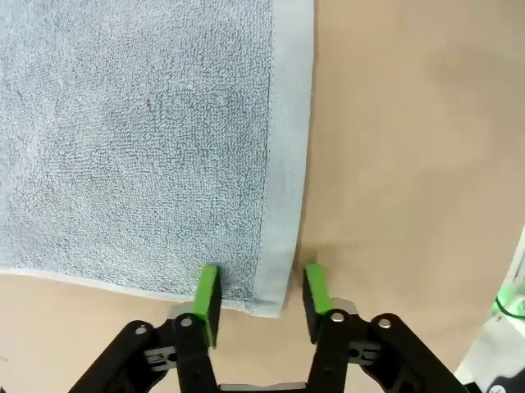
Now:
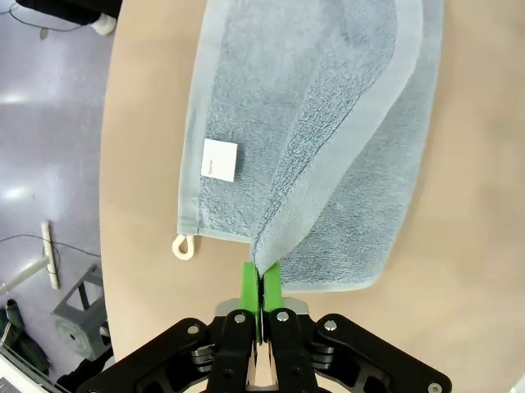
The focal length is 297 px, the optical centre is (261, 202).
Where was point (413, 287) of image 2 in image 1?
[103, 306]
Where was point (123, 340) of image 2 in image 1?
out of view
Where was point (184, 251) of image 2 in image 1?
out of view
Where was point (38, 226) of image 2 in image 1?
out of view
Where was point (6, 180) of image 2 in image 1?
out of view
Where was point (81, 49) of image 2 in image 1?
out of view
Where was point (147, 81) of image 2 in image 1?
out of view
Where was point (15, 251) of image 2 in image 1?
out of view
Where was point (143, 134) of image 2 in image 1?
out of view
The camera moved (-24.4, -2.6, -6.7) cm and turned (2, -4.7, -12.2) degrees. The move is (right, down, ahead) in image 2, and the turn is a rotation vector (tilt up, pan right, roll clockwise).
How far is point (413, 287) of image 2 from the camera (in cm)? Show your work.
In image 1: (103, 306)
Lens distortion: too large to triangulate
Depth ≈ 24.4 cm
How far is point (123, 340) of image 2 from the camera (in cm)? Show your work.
In image 1: out of view, so can't triangulate
Depth ≈ 34.1 cm
